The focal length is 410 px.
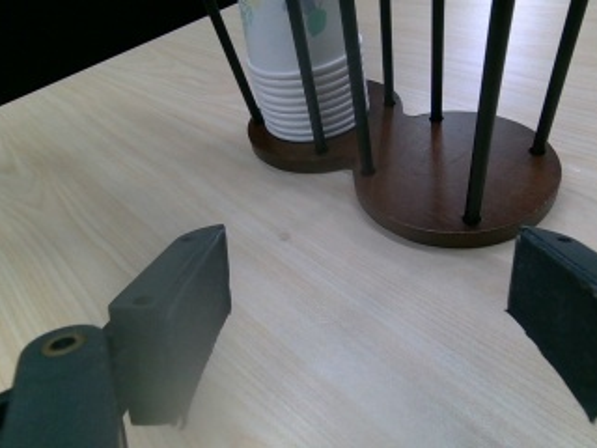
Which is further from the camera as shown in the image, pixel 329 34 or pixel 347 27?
pixel 329 34

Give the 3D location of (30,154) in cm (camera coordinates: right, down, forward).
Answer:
(-21.8, -5.7, 34.9)

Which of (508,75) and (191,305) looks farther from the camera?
(508,75)

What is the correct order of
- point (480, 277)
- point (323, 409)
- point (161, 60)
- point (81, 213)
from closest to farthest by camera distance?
1. point (323, 409)
2. point (480, 277)
3. point (81, 213)
4. point (161, 60)

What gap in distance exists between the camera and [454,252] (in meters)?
0.183

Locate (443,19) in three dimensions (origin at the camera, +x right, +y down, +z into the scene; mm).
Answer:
(76, -108, 207)

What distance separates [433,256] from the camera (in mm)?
184

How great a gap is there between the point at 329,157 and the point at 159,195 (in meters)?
0.113

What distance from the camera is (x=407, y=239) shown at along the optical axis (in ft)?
0.639

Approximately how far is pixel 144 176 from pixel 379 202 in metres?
0.171

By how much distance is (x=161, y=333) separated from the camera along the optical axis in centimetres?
6.8

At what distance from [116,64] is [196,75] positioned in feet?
0.426

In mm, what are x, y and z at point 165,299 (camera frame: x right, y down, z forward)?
(-22, 13, 69)

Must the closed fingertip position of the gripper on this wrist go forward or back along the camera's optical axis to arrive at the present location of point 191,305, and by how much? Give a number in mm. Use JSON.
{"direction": "back", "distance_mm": 34}

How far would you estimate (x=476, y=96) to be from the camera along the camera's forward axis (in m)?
0.276

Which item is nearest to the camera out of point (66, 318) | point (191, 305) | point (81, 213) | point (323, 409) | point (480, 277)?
point (191, 305)

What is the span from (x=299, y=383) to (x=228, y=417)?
0.093 feet

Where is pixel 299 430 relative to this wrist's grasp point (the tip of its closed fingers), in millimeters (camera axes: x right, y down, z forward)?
(-18, 66, 32)

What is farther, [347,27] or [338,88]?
[338,88]

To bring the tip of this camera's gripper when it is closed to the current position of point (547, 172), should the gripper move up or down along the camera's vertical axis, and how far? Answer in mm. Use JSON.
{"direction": "up", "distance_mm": 32}

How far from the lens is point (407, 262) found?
0.185 meters

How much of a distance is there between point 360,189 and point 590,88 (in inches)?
7.20

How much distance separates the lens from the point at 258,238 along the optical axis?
8.62 inches

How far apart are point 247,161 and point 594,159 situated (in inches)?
8.14

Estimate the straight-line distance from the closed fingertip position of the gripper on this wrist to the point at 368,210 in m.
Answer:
0.099

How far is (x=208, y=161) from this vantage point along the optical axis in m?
0.285

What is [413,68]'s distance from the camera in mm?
326
